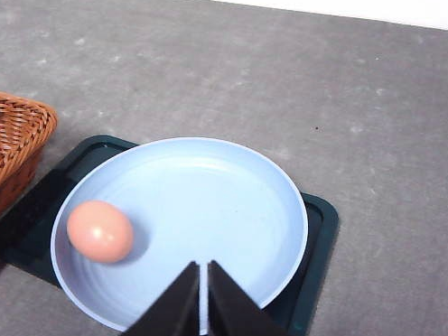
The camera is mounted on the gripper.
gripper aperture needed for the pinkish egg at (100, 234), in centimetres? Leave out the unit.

5.3

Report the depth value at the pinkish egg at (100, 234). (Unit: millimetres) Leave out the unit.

296

